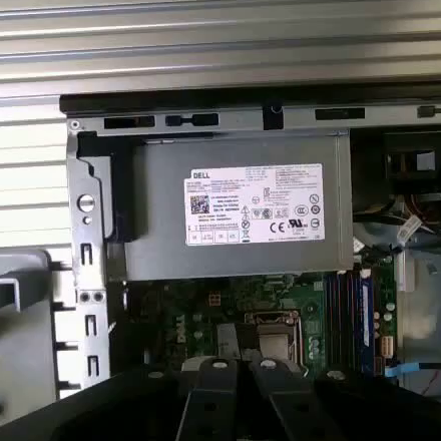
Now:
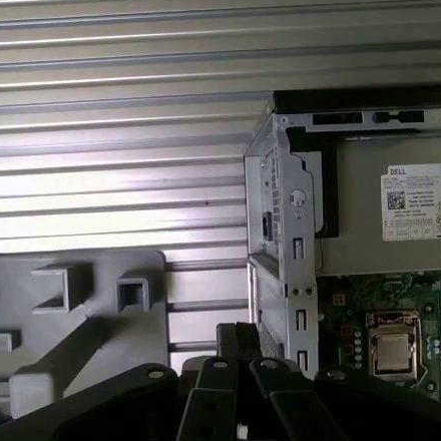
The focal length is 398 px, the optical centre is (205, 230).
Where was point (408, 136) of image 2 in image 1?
[211, 139]
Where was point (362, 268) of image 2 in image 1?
[166, 273]
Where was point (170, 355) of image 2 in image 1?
[57, 353]
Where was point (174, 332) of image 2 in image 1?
[60, 330]
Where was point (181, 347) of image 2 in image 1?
[70, 345]
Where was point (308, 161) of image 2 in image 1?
[96, 166]
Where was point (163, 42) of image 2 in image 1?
[44, 40]
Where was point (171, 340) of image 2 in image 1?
[58, 339]
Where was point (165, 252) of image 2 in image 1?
[50, 251]
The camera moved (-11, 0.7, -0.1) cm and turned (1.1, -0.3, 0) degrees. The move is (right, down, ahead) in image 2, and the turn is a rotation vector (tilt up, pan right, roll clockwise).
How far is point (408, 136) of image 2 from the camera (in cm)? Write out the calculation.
Match in image 1: (211, 139)
Lens distortion: small
With the camera's turn undone = (211, 139) rotated by (-1.1, 0.3, 0) degrees = (213, 147)
Disparity in x = 213 - 408 = -195 px
Pixels from centre = 213 - 205 = 8 px
Depth = (focal length × move right - pixels from centre × move ahead) / disparity = (398 × (-11) - 8 × (-0.1)) / (-195) = (-4378 - (-0.8)) / (-195) = -4377.2 / (-195) = 22.4 cm
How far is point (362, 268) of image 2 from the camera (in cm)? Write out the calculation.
Match in image 1: (166, 273)
Lens distortion: small
With the camera's turn undone = (166, 273) rotated by (-1.1, 0.3, 0) degrees = (168, 281)
Disparity in x = 168 - 362 = -194 px
Pixels from centre = 168 - 205 = -37 px
Depth = (focal length × move right - pixels from centre × move ahead) / disparity = (398 × (-11) - (-37) × (-0.1)) / (-194) = (-4378 - 3.7) / (-194) = -4381.7 / (-194) = 22.6 cm
